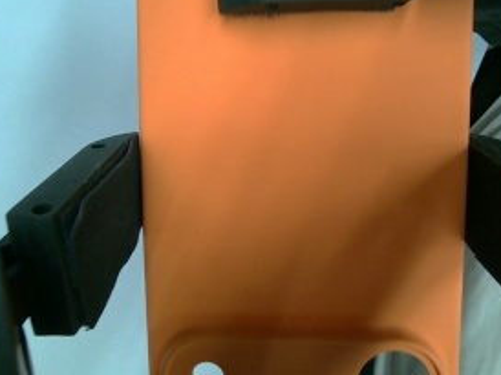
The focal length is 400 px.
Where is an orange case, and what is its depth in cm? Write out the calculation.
Pixel: (306, 105)
Edges: (143, 155), (465, 155)
Apparent span = 465 - 143 = 322 px
Actual span ≈ 7.0 cm
Distance = focal length · actual span / apparent span = 400 · 7.0 / 322 = 8.7 cm
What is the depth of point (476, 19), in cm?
10.8
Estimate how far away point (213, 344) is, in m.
0.09
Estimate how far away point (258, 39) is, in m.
0.08
